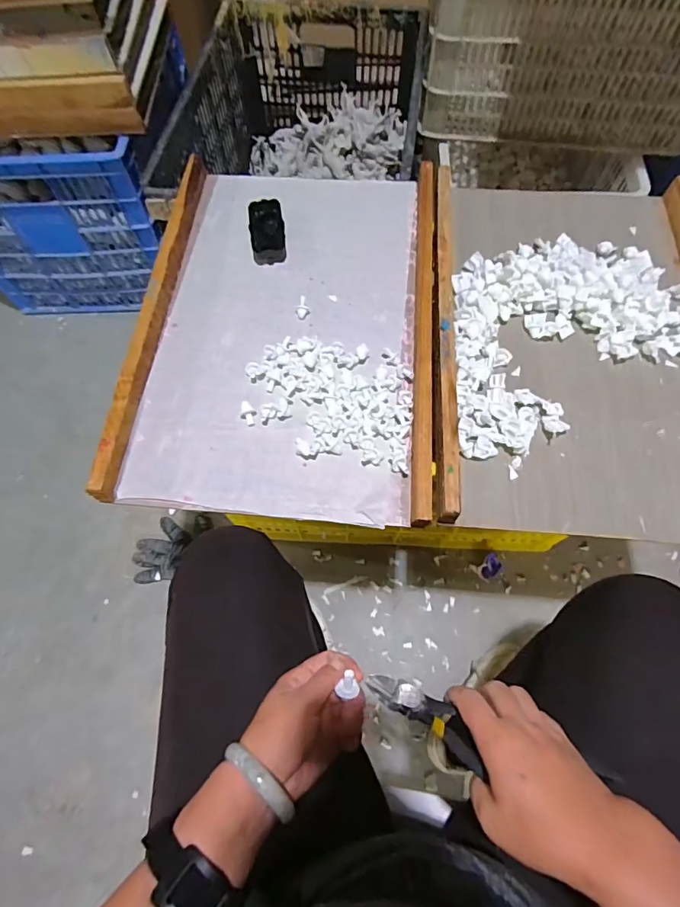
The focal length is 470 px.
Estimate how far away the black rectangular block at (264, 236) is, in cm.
72.8
